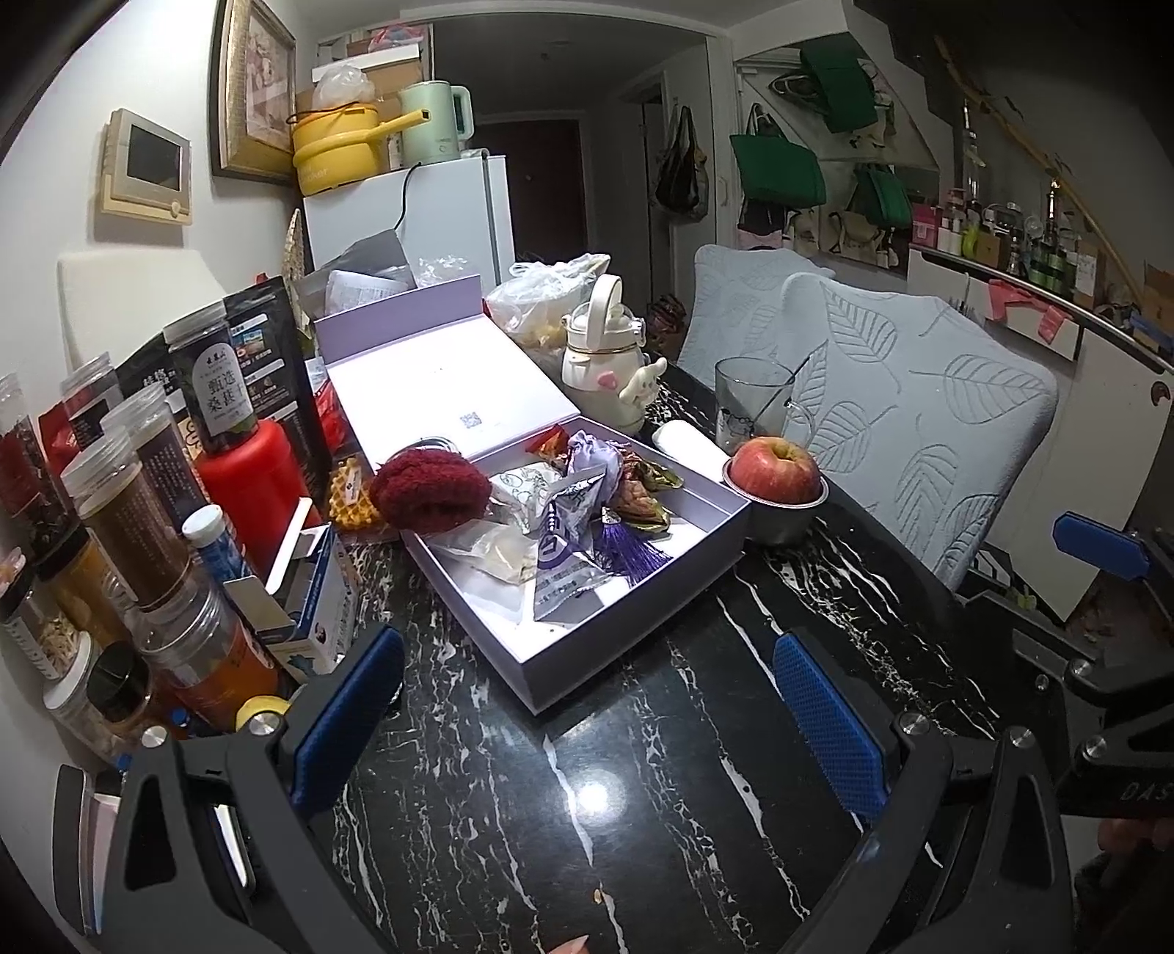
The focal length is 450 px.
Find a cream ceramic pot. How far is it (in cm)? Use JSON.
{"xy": [609, 382], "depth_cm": 48.1}
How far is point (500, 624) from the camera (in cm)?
32.9
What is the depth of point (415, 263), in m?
0.943
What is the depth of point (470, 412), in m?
0.454
